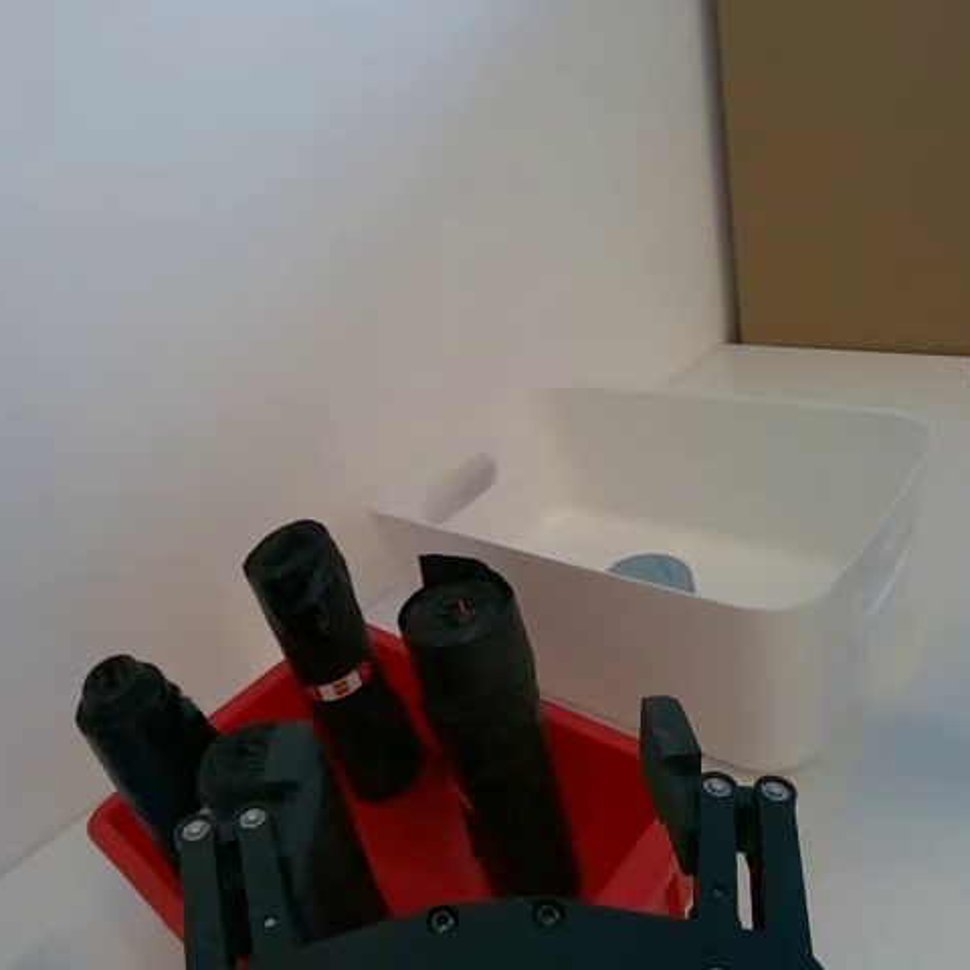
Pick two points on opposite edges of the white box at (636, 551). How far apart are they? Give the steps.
Physical size ≈ 30.7 cm
Edges: (379, 498), (891, 605)
Size in pixels = √((891 − 379)² + (605 − 498)²) = 523 px
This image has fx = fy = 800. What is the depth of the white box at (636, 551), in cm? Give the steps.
Distance = focal length × physical size ÷ size in pixels = 800 × 30.7 ÷ 523 = 47.0 cm
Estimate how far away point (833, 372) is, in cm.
77.5
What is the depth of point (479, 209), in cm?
62.4
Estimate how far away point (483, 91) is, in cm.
60.6
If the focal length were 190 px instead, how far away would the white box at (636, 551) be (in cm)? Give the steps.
Distance = focal length × physical size ÷ size in pixels = 190 × 30.7 ÷ 523 = 11.2 cm
